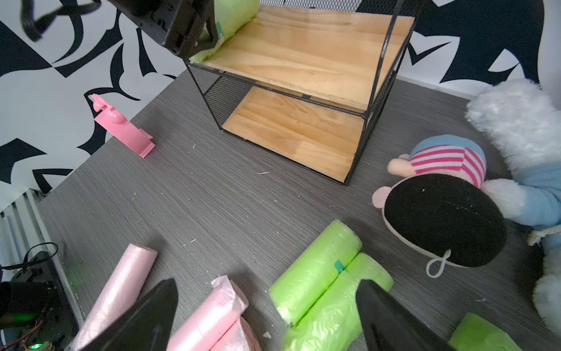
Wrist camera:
How far ahead of your fingertips is the small black-headed plush doll near 446,212, counting only the way the gripper faces (millimetres)?
Approximately 108mm.
Lateral offset direction of the small black-headed plush doll near 446,212 relative to the TCP: left or right?
Right.
